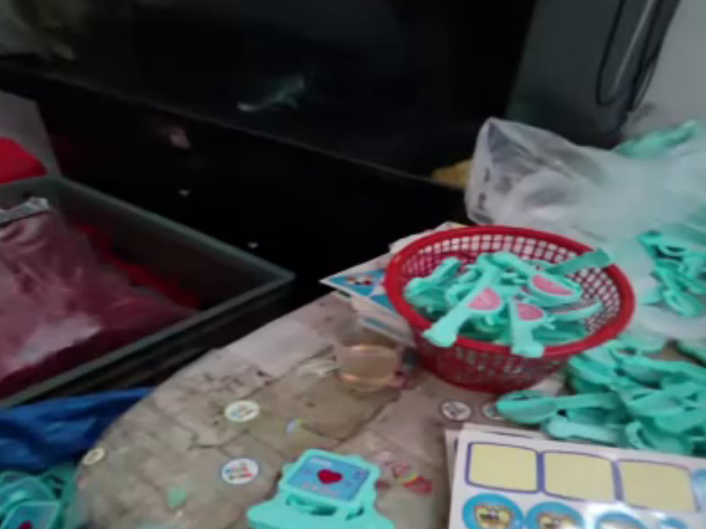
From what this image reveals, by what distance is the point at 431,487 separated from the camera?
37.7cm

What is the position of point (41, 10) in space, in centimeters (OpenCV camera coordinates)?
(-60.1, -65.2, 119.2)

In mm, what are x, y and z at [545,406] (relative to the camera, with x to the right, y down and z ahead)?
(156, 152, 437)

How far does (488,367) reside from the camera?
43.0cm

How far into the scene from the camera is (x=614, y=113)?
1.01m

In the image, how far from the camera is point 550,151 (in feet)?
2.03

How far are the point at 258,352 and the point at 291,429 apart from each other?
11.3cm

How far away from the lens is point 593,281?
45.6 centimetres

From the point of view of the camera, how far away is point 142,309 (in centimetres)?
101.1

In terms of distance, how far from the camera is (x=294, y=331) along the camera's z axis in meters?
0.55

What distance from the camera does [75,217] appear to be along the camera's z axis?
1.36m

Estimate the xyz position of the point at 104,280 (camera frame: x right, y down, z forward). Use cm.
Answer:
(-43.7, 4.2, 103.8)

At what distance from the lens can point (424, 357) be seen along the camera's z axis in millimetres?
491
